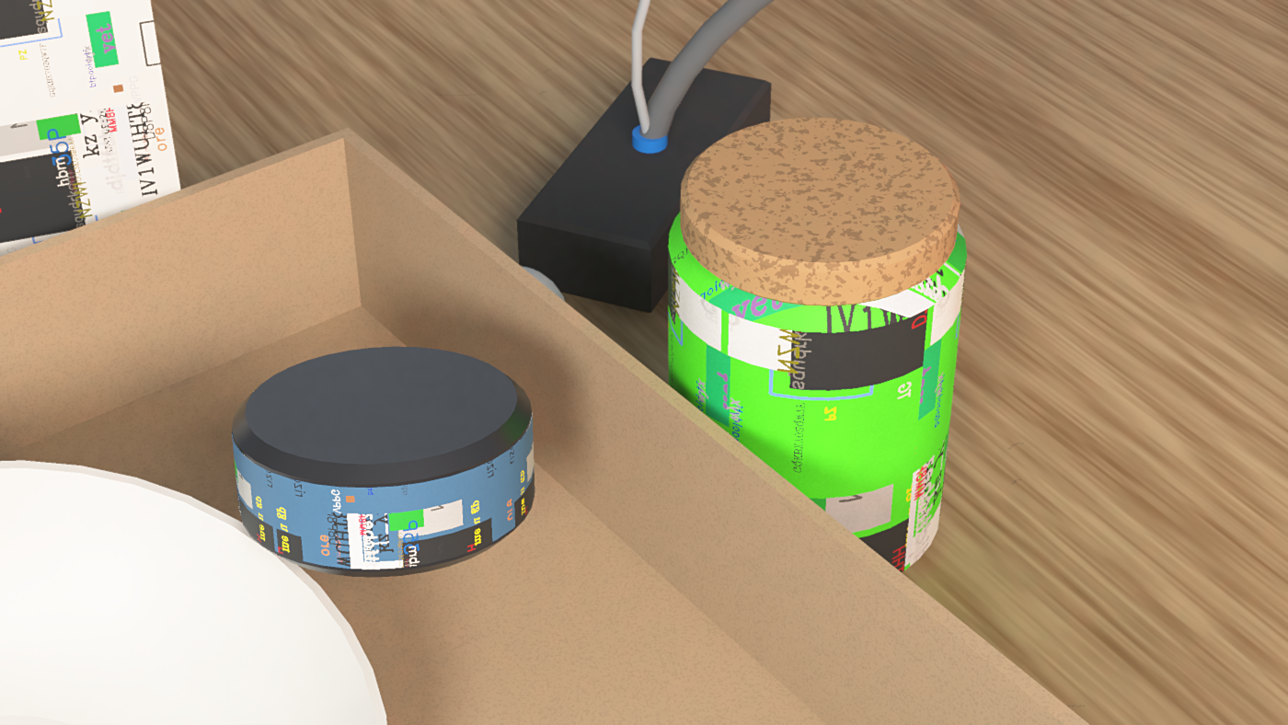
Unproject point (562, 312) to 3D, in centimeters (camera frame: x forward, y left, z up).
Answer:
(67.6, 2.5, 1.6)

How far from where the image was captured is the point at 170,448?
2.421 ft

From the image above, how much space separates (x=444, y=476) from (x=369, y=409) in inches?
1.58

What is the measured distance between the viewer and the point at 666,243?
0.797 metres

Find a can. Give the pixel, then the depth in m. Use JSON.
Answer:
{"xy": [384, 461], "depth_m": 0.588}

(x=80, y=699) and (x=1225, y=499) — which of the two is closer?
(x=80, y=699)

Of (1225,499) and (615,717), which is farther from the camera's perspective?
(1225,499)

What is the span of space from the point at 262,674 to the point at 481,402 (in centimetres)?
9.9

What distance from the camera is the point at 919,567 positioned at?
2.276ft

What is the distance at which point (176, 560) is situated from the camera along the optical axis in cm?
62.8

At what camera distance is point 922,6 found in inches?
38.81

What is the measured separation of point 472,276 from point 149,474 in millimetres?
127

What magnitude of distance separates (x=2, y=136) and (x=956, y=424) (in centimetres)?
33.1

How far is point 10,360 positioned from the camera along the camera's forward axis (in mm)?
718

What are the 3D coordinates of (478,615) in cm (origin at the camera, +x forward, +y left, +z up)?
(67.3, 5.1, -7.8)

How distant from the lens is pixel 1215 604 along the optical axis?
2.230 ft

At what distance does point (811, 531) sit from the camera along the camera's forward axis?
1.976 ft

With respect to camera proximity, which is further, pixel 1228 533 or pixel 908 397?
pixel 1228 533
